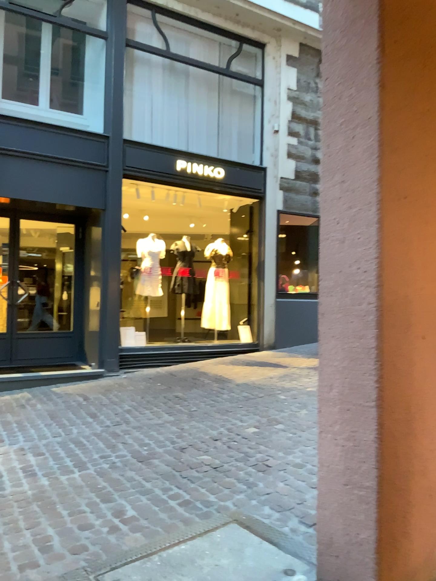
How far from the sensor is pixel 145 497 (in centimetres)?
276

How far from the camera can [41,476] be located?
10.3 ft

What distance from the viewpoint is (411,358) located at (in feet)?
5.72

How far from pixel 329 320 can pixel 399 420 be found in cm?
44

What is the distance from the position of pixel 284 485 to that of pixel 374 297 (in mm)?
1563

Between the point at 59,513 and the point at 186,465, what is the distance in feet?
2.87

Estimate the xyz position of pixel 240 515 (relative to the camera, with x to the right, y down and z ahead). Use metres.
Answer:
(0.12, 1.19, 2.50)

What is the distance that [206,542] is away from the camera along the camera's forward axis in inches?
89.0

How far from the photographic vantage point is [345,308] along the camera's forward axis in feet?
5.99

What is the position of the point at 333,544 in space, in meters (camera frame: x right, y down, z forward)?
(0.44, 0.98, 1.82)

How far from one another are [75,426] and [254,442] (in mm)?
1665

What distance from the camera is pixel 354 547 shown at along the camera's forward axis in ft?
5.81

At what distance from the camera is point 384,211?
1775 mm

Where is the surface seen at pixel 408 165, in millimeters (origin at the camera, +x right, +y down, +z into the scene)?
(707, -437, 1794)

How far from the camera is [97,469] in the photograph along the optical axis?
321cm

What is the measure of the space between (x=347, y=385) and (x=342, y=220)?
0.62 metres

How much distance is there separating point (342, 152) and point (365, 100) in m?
0.20

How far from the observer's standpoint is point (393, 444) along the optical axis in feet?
5.73
